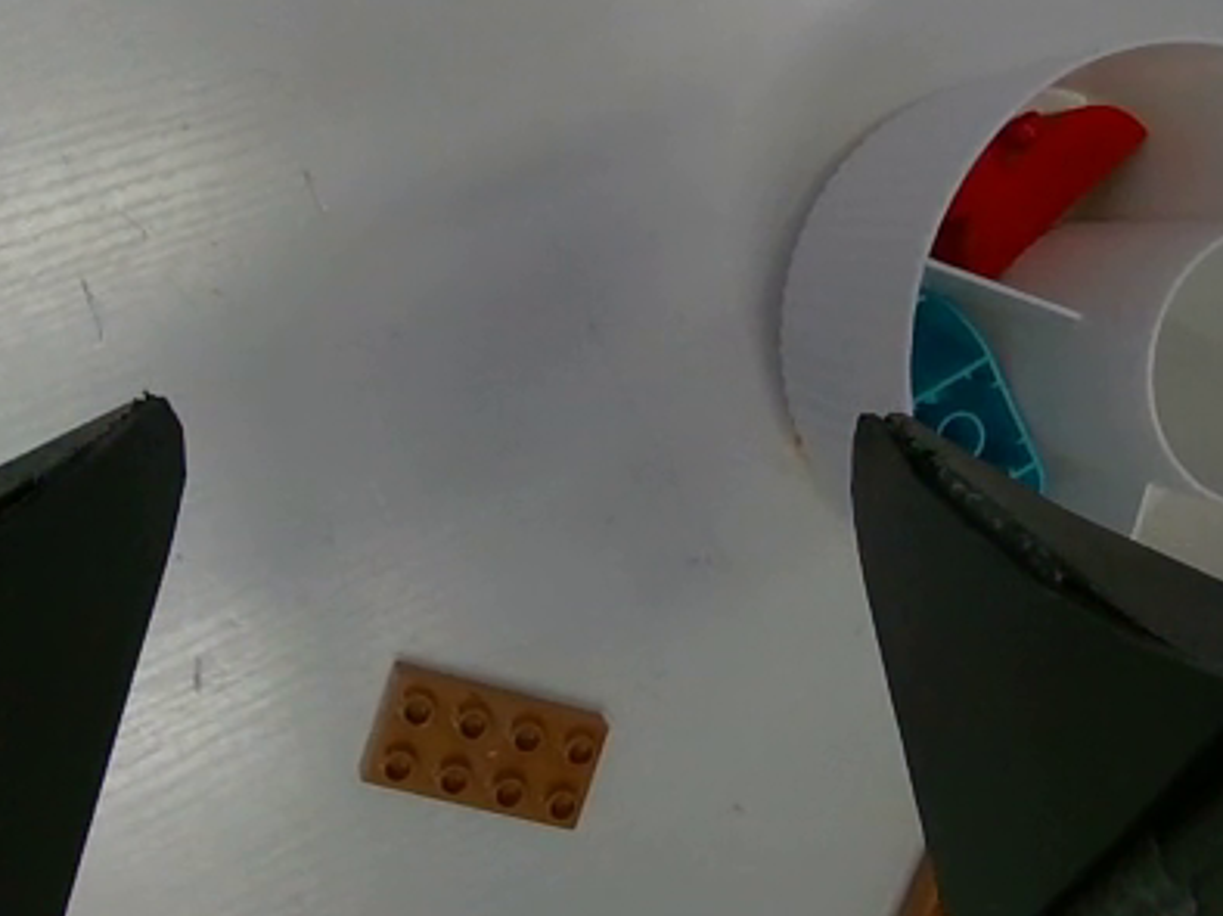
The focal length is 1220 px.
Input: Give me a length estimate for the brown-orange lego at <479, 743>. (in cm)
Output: around 6.4 centimeters
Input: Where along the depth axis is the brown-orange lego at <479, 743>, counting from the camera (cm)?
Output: 33.7 centimeters.
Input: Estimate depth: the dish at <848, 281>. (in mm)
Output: It's roughly 299 millimeters from the lens.
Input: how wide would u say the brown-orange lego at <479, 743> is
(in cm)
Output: 3.4 centimeters, roughly.
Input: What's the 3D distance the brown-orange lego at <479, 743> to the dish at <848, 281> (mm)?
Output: My estimate is 163 millimeters.
